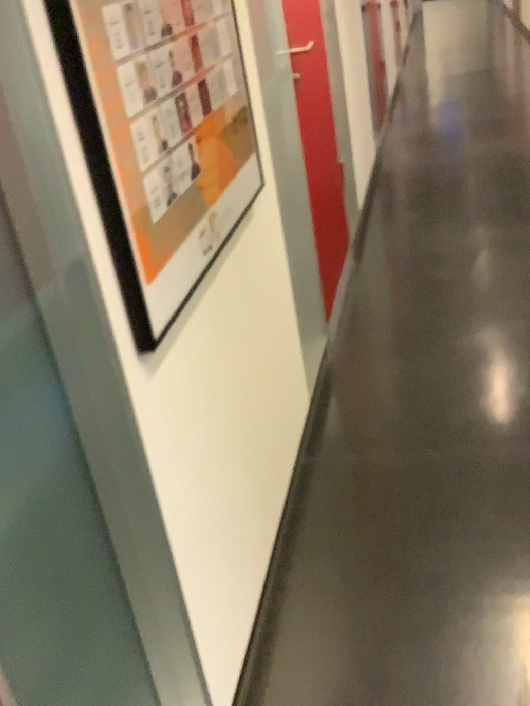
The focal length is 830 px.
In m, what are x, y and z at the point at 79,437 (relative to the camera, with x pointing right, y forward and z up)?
(-0.28, 1.25, -0.13)

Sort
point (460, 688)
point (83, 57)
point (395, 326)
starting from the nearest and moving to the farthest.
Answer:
1. point (83, 57)
2. point (460, 688)
3. point (395, 326)

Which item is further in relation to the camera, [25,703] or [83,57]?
[83,57]

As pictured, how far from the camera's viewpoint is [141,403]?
1244 millimetres

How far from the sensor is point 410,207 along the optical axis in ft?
14.8

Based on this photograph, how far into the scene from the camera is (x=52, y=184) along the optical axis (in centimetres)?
107

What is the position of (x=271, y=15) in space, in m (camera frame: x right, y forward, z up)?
(0.02, 2.45, 1.00)

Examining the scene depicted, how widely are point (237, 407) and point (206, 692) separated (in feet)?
1.90

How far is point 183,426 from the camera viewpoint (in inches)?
58.3

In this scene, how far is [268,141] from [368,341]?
40.0 inches

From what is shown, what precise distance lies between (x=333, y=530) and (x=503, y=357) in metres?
1.04

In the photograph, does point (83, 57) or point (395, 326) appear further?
point (395, 326)

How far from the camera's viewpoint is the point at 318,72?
3.12 m

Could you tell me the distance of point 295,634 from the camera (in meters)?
1.82

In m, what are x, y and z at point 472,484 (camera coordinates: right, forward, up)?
(0.55, 2.21, -0.35)

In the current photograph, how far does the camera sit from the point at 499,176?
15.7 feet

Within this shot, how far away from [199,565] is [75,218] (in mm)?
724

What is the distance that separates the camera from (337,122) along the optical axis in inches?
159

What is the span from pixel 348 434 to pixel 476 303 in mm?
1031

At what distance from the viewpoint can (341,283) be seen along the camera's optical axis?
358 cm

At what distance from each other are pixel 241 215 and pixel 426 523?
90 cm

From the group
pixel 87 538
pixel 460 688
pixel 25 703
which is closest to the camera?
pixel 25 703
